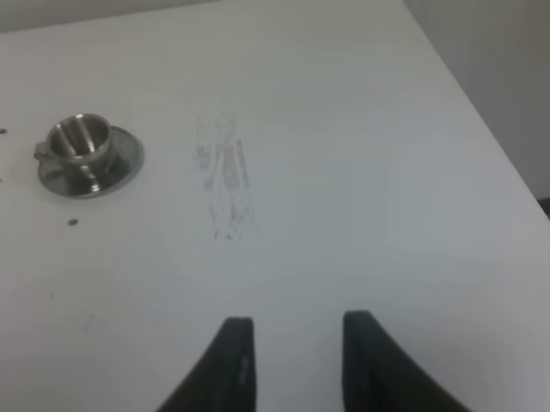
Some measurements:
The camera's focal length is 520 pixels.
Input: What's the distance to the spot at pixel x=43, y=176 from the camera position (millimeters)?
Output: 474 mm
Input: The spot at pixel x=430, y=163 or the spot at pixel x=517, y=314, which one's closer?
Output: the spot at pixel x=517, y=314
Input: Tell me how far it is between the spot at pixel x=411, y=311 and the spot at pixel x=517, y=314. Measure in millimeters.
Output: 75 mm
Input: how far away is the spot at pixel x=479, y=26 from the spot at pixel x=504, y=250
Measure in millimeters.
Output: 455 mm
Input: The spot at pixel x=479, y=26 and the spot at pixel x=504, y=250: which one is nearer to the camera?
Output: the spot at pixel x=504, y=250
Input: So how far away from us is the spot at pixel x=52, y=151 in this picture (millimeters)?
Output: 457 mm
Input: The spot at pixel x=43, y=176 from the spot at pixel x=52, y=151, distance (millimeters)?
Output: 31 mm
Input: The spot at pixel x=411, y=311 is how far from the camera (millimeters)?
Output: 382 mm
